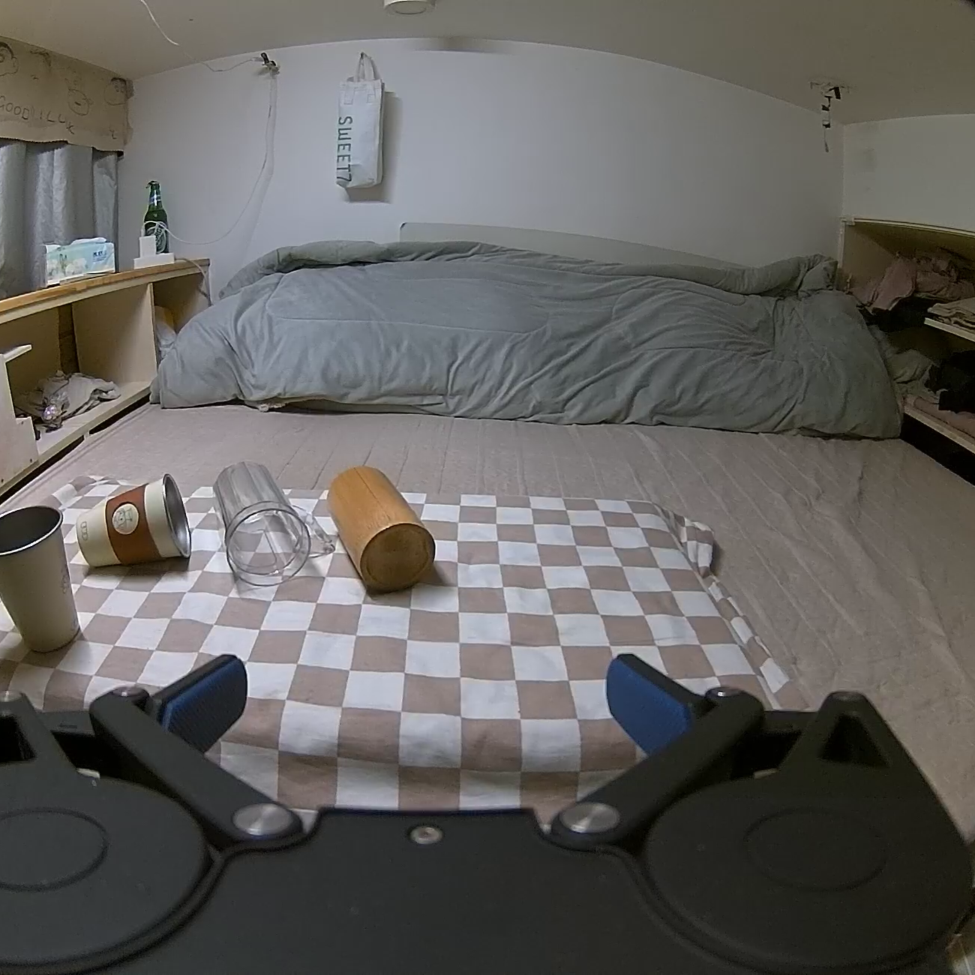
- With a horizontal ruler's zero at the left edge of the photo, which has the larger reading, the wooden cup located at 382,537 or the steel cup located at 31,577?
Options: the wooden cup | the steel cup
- the wooden cup
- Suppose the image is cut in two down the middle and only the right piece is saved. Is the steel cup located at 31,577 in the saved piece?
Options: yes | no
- no
